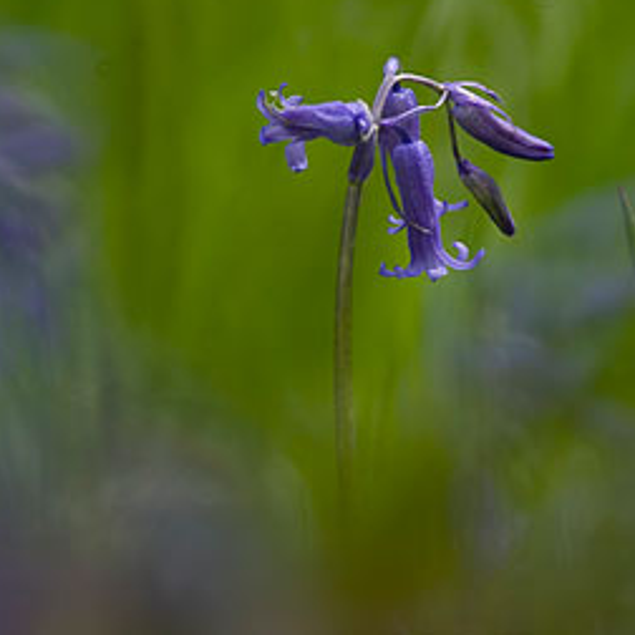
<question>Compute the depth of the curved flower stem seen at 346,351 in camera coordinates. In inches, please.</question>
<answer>10.0 inches</answer>
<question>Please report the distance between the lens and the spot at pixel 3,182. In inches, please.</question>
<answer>12.8 inches</answer>
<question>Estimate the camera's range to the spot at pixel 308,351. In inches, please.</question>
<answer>14.5 inches</answer>
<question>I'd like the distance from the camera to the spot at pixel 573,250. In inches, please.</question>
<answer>13.9 inches</answer>
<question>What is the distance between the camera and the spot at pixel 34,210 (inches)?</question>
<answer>12.6 inches</answer>
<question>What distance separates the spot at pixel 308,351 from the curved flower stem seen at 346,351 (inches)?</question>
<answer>4.5 inches</answer>
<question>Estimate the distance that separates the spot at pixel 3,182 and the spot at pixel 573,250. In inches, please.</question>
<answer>4.1 inches</answer>
